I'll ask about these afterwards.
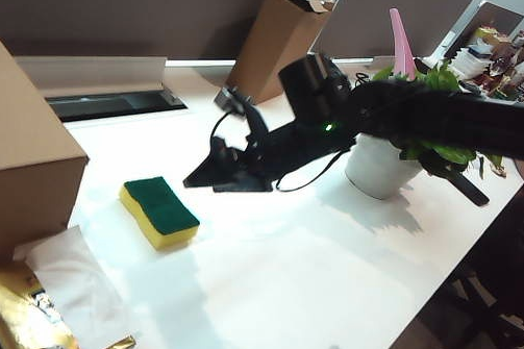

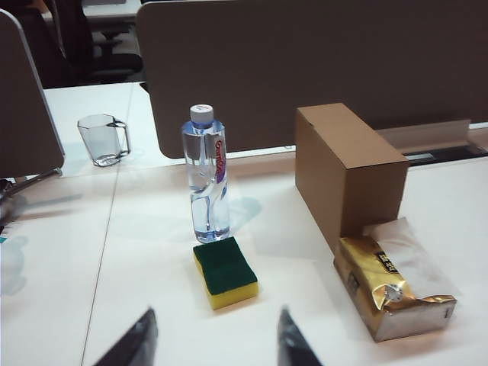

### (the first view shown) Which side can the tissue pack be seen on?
left

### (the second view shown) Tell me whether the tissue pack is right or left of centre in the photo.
right

